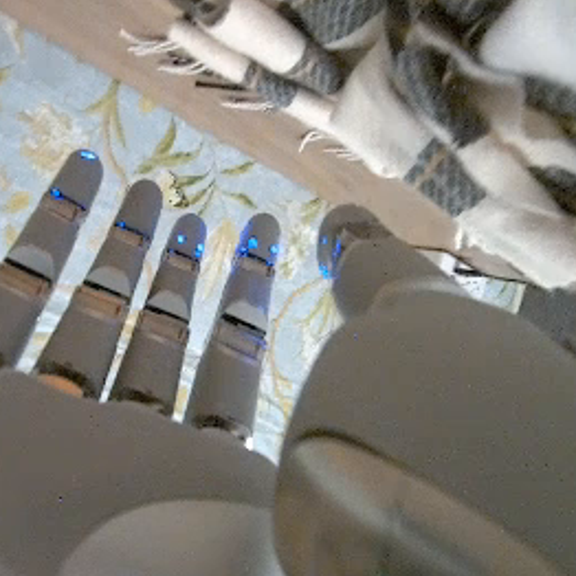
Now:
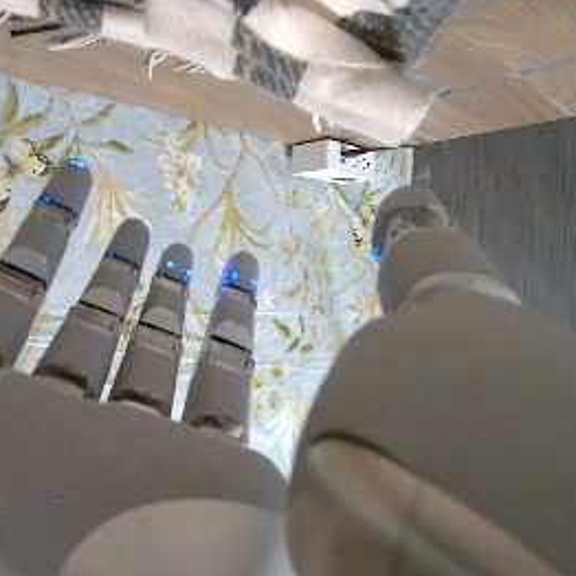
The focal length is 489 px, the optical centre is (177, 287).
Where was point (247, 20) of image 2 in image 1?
[459, 153]
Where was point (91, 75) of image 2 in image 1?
[241, 132]
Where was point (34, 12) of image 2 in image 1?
[238, 78]
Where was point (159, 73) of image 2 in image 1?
[308, 149]
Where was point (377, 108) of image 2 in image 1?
[543, 252]
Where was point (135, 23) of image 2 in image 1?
[321, 109]
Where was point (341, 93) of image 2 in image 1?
[512, 229]
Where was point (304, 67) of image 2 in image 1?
[484, 196]
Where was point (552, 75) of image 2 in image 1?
out of view
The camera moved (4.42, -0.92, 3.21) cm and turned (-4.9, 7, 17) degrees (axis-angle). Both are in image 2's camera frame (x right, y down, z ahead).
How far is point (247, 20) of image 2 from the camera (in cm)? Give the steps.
Match in image 1: (459, 153)
Lens distortion: small, but non-square pixels can throw off triangulation
Depth by eye ≈ 17.9 cm
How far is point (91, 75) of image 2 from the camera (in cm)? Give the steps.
Match in image 1: (241, 132)
Lens distortion: small, but non-square pixels can throw off triangulation
Depth by eye ≈ 51.4 cm
